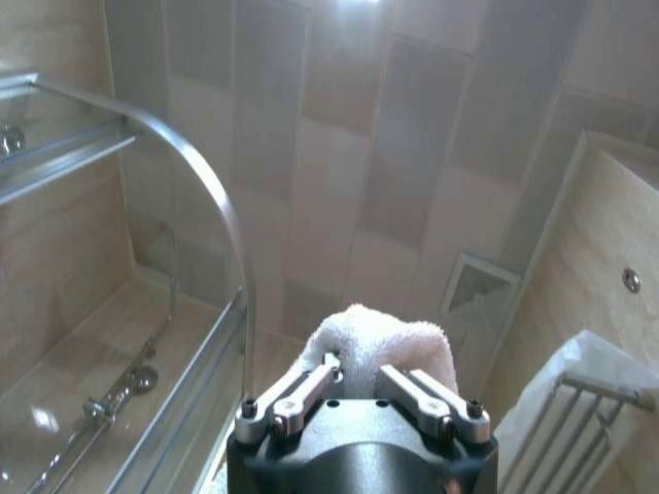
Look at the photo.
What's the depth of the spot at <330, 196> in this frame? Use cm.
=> ~146.3 cm
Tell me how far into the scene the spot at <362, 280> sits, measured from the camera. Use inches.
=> ~62.0 in
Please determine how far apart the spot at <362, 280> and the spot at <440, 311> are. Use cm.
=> ~37.1 cm
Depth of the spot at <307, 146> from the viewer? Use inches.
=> ~55.4 in
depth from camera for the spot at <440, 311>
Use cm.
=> ~154.2 cm
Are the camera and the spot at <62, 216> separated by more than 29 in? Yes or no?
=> Yes
